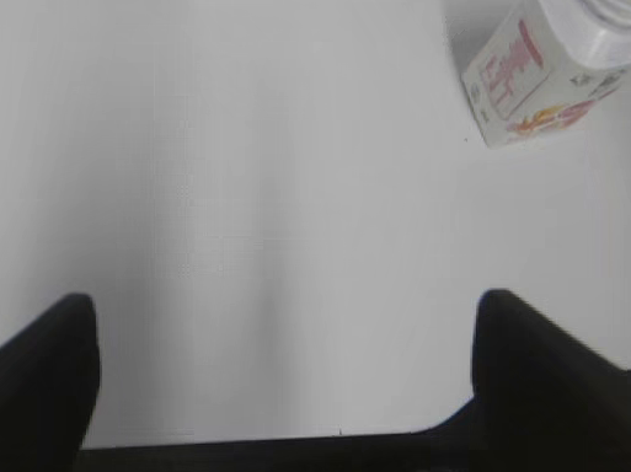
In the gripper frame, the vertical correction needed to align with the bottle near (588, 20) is 0.04 meters up.
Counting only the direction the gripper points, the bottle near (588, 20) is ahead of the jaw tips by 0.16 meters.
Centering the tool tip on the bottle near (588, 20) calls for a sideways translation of 0.13 meters right.
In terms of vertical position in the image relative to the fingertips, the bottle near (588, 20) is further up.
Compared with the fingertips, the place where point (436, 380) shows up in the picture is lower.
